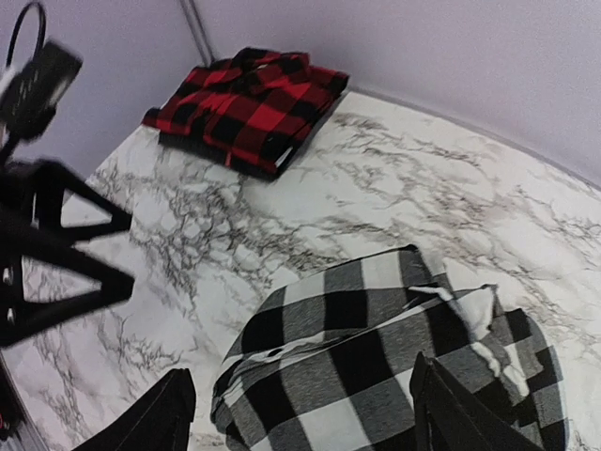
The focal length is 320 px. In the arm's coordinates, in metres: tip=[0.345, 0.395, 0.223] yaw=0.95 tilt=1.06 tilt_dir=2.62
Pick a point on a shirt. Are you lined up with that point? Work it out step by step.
Shirt: pixel (254, 105)
Going straight down, the gripper lands at: (327, 402)
Error right in the image: about -0.076 m
Error up in the image: about 0.355 m
Image right, in the arm's axes = (cos(yaw), sin(yaw)) = (cos(0.95), sin(0.95)) = (0.582, 0.813)
Image up, in the arm's axes = (-sin(yaw), cos(yaw)) = (-0.813, 0.582)
Move = error right * image right + error up * image up = -0.076 * (0.582, 0.813) + 0.355 * (-0.813, 0.582) = (-0.333, 0.145) m
Goal = tip + move = (0.345, 0.395) + (-0.333, 0.145) = (0.012, 0.540) m
Distance to move = sqrt((-0.333)^2 + 0.145^2) = 0.363 m
Lined up (within 0.02 m)? 0.363 >= 0.02, so no
